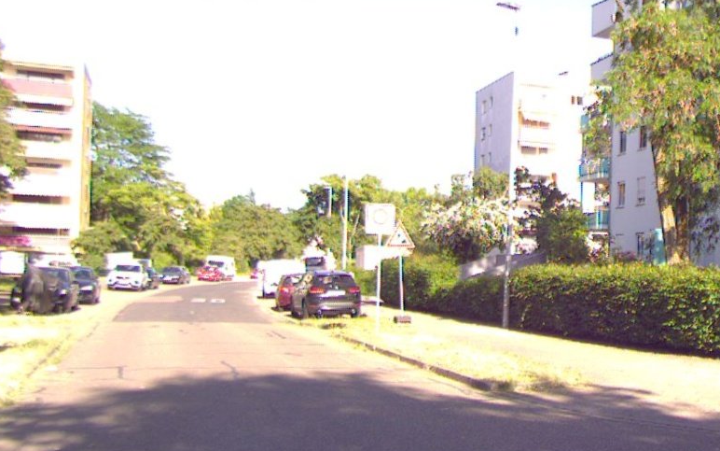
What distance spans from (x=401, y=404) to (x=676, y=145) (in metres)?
11.9

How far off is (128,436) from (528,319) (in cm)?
1713

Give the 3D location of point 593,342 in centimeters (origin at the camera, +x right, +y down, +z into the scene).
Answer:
(476, 229, 1825)

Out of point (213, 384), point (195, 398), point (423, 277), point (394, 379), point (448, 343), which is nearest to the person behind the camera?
point (195, 398)

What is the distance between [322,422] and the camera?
9327mm

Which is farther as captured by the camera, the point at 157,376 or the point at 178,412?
the point at 157,376

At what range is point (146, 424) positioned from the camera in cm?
954

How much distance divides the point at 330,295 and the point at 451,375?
16.0 m

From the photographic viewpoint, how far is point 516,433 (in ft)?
28.7

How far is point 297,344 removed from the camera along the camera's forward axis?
19.3 m

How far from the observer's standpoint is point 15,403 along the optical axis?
11472 mm

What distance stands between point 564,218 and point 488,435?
114 feet

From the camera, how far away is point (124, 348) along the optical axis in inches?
699

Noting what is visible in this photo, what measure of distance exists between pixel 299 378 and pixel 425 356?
3.55 m

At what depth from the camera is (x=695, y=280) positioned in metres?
16.1

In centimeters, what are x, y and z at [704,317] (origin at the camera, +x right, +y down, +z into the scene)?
(632, 159, 1604)

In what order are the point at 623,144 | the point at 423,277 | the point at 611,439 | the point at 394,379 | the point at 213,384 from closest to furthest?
the point at 611,439 < the point at 213,384 < the point at 394,379 < the point at 423,277 < the point at 623,144

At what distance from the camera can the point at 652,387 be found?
12.1m

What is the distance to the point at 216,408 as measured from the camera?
34.9 feet

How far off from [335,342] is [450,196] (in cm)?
4265

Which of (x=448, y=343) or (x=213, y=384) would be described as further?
(x=448, y=343)

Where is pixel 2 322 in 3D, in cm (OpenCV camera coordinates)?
(-754, 207, 2208)

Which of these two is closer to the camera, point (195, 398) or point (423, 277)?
point (195, 398)
